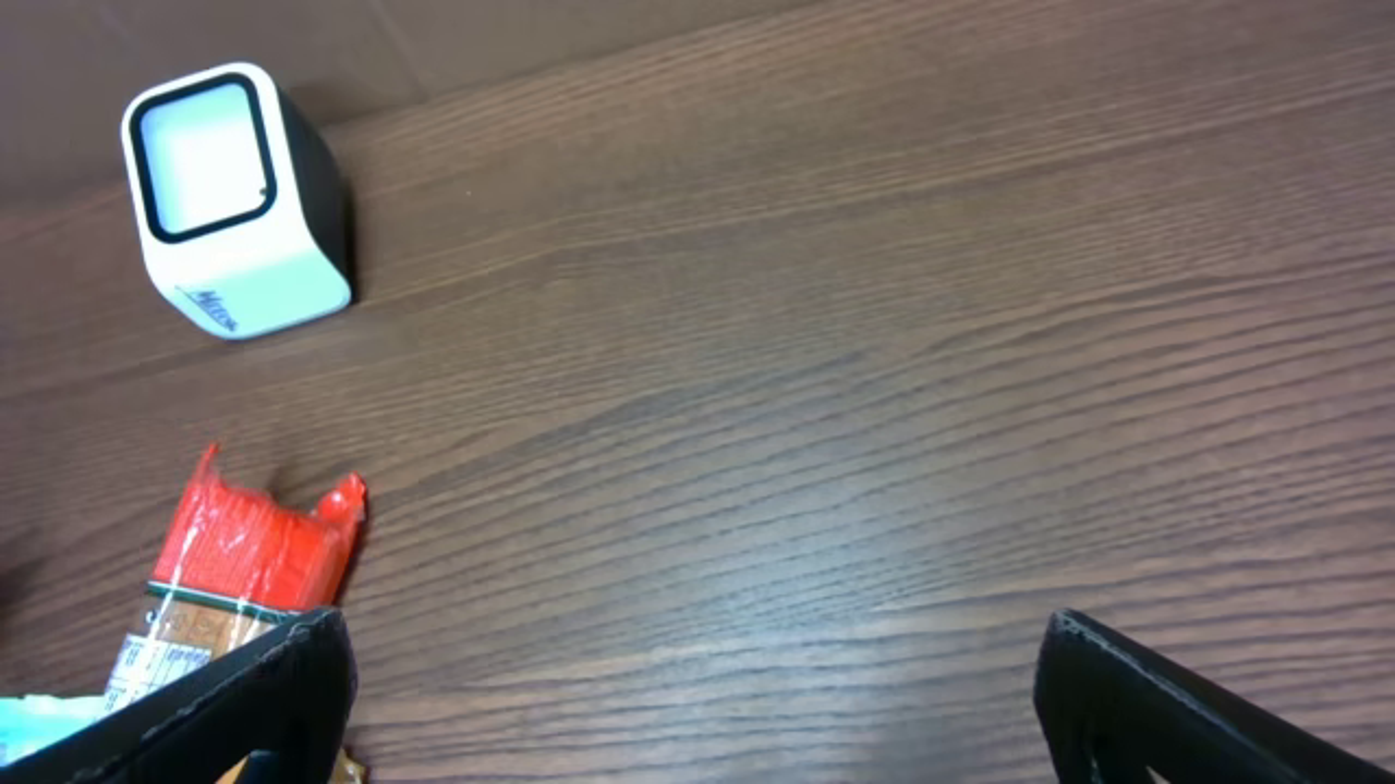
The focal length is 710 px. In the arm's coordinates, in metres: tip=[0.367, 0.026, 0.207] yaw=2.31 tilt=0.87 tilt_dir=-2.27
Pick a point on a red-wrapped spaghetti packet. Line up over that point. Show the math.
Red-wrapped spaghetti packet: at (253, 556)
Where the gripper would land: (769, 692)
Error right in the image ≈ -0.218 m
Error up in the image ≈ 0.051 m
Image right, in the arm's axes = (cos(yaw), sin(yaw)) = (cos(2.31), sin(2.31)) = (-0.674, 0.739)
Image up, in the arm's axes = (-sin(yaw), cos(yaw)) = (-0.739, -0.674)
Move = error right × image right + error up × image up = -0.218 × (-0.674, 0.739) + 0.051 × (-0.739, -0.674) = (0.109, -0.195) m
Target = tip + move = (0.367, 0.026) + (0.109, -0.195) = (0.476, -0.169) m
Length of the move = √(0.109² + (-0.195)²) = 0.223 m
Lined up already (within 0.02 m)? 0.223 ≥ 0.02, so no
